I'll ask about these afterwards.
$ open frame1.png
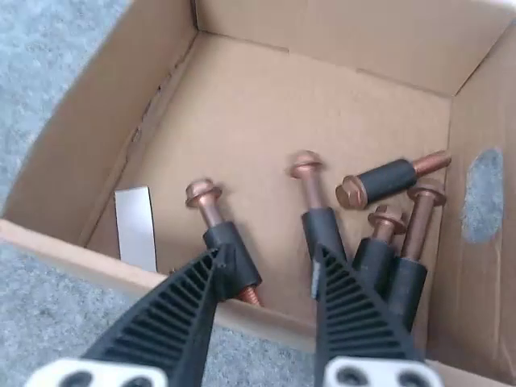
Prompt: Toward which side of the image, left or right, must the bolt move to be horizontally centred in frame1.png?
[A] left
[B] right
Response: A

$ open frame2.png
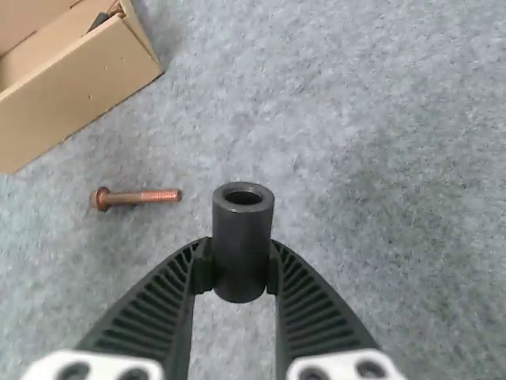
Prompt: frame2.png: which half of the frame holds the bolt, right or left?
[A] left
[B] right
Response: A

